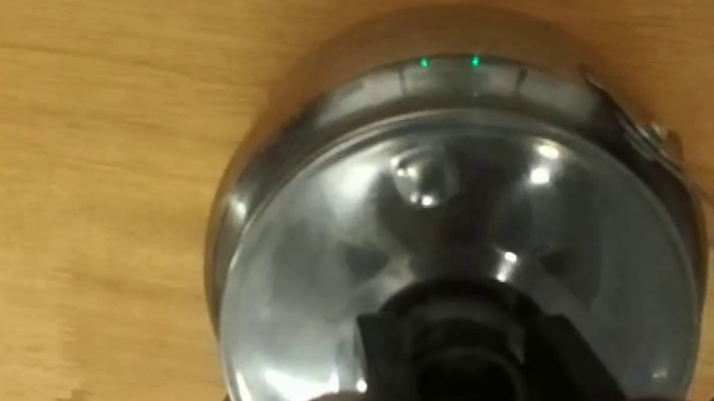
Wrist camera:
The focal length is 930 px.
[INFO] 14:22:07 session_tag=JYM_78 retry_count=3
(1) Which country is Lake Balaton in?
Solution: Lake Balaton is in Hungary.
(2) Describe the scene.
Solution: A round, shiny metal object with a domed top fills much of the view, resting on a light brown surface with a wood grain. Dark black parts show at the bottom, and two small green spots of light appear on the metal near the top. The image is a little blurry.
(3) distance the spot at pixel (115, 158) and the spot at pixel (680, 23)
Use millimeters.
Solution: Looks like 152 millimetres.
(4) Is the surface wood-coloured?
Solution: Yes, it is.
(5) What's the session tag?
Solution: The session tag is JYM_78.
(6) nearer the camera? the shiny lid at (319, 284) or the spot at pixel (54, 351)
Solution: It looks like the shiny lid at (319, 284) is nearer.
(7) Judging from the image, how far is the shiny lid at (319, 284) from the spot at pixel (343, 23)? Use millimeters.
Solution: The distance is about 87 millimetres.
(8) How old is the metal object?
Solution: I can't tell its age from the photo.
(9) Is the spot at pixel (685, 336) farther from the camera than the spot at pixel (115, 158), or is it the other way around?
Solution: The spot at pixel (115, 158) is farther.
